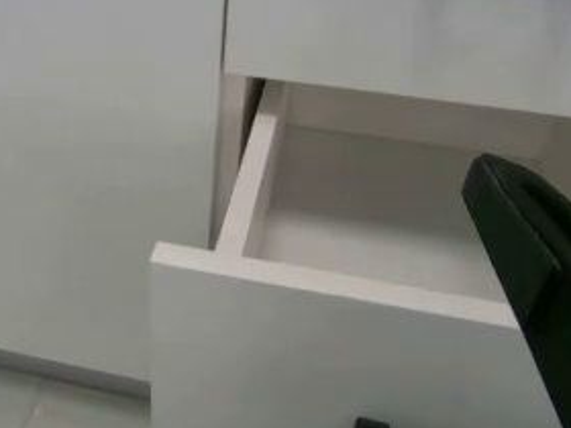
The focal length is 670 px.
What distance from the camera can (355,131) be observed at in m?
0.77

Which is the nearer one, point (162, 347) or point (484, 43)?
point (162, 347)

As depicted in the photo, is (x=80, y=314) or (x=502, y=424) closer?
(x=502, y=424)

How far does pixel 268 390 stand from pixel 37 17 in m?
0.35

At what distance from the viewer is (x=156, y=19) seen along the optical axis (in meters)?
0.52

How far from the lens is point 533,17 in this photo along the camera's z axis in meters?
0.50

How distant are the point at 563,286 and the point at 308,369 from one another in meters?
0.29

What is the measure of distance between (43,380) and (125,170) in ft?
1.33

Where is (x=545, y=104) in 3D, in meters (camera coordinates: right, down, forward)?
(0.187, -0.080, 0.536)

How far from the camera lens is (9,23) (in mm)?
529

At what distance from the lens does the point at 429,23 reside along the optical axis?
50.7cm

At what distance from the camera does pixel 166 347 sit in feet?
1.30

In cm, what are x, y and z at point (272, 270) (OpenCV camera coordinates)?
(-0.9, 3.1, 36.5)

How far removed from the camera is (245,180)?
499 millimetres

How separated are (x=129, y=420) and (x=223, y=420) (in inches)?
17.78

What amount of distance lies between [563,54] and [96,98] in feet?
1.18

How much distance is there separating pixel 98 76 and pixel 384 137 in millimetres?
347

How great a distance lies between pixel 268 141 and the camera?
0.54 meters

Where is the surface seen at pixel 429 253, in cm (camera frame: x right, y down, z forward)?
(13.1, 3.9, 66.4)

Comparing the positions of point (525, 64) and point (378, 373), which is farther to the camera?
point (525, 64)

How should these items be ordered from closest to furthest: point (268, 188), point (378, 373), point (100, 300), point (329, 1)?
point (378, 373) → point (329, 1) → point (268, 188) → point (100, 300)

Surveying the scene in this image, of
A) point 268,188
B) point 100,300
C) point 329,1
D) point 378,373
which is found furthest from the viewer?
point 100,300

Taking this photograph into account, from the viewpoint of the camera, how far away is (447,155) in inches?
30.31
